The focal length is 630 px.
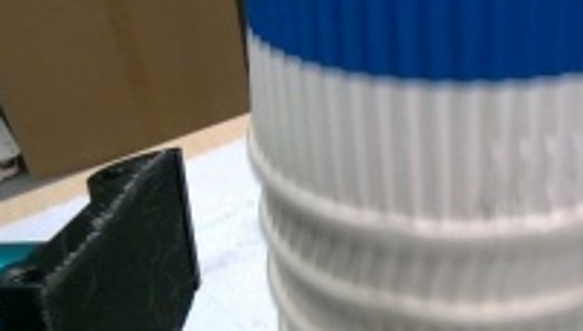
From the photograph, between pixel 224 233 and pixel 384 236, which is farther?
pixel 224 233

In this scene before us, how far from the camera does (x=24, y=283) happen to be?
71 mm

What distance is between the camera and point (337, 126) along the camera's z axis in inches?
3.48

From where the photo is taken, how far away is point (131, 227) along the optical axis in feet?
0.289

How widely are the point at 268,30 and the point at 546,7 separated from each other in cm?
4.0

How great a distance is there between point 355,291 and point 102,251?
0.124 ft

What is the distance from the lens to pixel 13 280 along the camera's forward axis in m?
0.072

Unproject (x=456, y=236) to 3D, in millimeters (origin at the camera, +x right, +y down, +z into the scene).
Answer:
(23, 10, 86)

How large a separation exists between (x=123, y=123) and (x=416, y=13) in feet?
6.904

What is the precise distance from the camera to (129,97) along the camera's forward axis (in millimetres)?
2089

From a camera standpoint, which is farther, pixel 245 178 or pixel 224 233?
pixel 245 178

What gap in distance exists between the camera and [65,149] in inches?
81.21

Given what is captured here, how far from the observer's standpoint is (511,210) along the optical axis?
0.085 m

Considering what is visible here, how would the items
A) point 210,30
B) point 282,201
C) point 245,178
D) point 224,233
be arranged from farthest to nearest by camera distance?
point 210,30 > point 245,178 > point 224,233 > point 282,201

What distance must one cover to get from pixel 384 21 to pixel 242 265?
0.472m

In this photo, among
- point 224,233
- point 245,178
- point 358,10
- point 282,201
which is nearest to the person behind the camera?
point 358,10

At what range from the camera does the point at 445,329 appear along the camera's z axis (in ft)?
0.308

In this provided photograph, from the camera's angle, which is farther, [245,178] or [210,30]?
[210,30]

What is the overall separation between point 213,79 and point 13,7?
0.619m

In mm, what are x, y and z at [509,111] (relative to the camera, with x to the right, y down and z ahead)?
(28, -7, 80)

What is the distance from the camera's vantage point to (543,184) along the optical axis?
0.273ft

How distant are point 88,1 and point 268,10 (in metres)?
1.959

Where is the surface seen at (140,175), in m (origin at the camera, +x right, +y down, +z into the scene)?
(-0.021, 0.002, 0.095)
